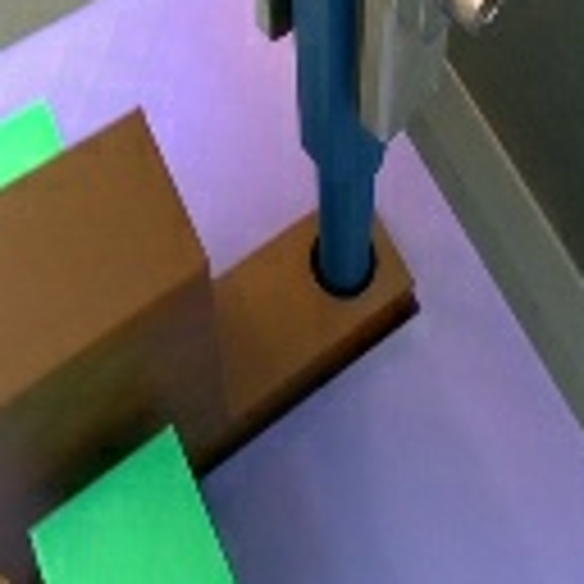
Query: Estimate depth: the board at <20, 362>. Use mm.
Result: 121 mm
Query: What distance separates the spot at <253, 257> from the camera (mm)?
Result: 205 mm
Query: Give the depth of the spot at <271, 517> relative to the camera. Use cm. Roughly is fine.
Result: 19 cm
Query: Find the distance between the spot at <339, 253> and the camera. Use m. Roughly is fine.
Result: 0.19 m
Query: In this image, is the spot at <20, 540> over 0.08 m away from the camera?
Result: yes
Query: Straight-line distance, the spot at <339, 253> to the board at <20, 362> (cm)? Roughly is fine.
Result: 9 cm
